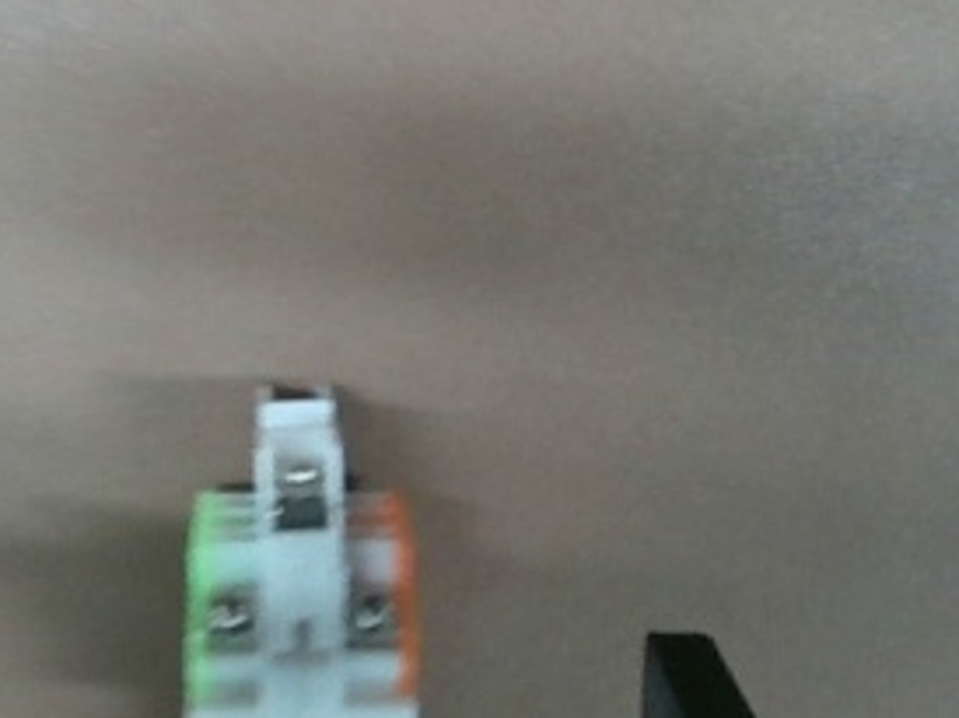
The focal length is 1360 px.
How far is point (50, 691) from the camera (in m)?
0.213
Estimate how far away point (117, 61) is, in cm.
20.3
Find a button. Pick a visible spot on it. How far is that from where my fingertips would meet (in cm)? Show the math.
Where the fingertips would meet: at (268, 717), depth ≈ 16.4 cm
Button: at (299, 698), depth ≈ 18.0 cm
Ahead = object depth − fingertip depth = 18.0 − 16.4 = 1.6 cm
Right of the fingertips ≈ 0.3 cm
Down from the fingertips ≈ 0.3 cm
Total distance = √(ahead² + right² + down²) = √(1.6² + 0.3² + 0.3²) = 1.7 cm
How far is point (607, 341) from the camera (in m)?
0.213
